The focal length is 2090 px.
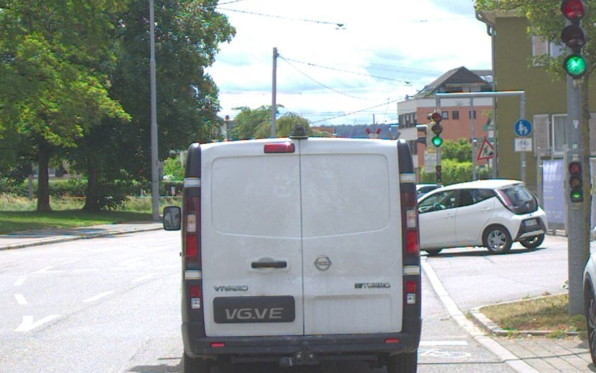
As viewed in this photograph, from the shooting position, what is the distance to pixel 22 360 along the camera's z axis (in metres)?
18.7

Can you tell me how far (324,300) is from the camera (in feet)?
50.8

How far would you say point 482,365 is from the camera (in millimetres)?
18278

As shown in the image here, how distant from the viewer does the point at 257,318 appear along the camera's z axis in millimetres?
15616

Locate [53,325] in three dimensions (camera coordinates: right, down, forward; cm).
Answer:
(-271, 153, 2302)

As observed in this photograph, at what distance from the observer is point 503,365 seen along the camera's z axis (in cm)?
1820

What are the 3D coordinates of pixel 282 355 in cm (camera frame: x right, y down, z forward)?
(-12, 124, 1541)

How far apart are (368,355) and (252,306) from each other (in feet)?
3.04

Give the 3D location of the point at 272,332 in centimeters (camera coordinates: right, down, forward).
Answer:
(-19, 108, 1549)

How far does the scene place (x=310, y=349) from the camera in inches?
607

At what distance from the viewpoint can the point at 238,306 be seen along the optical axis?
1547cm

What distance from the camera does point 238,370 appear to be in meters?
16.0

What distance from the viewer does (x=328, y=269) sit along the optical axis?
50.9ft
